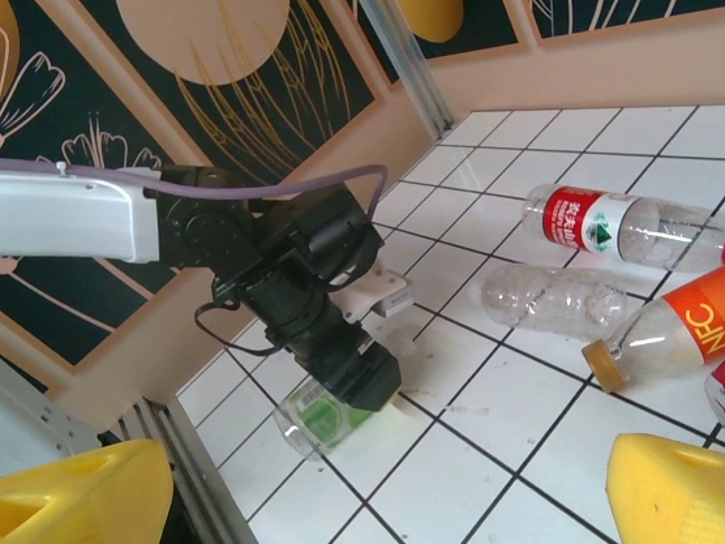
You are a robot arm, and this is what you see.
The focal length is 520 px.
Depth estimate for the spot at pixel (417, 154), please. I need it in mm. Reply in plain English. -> The distance from the camera to the spot at pixel (417, 154) is 1005 millimetres.
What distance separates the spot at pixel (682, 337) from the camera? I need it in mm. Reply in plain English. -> The z-distance from the camera to the spot at pixel (682, 337) is 364 millimetres.
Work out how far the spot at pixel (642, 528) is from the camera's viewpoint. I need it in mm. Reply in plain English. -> The spot at pixel (642, 528) sits 81 millimetres from the camera.
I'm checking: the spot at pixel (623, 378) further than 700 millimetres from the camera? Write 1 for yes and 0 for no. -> 0
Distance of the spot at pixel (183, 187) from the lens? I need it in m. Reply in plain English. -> The spot at pixel (183, 187) is at a depth of 0.349 metres.
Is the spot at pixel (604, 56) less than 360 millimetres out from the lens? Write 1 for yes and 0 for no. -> 0
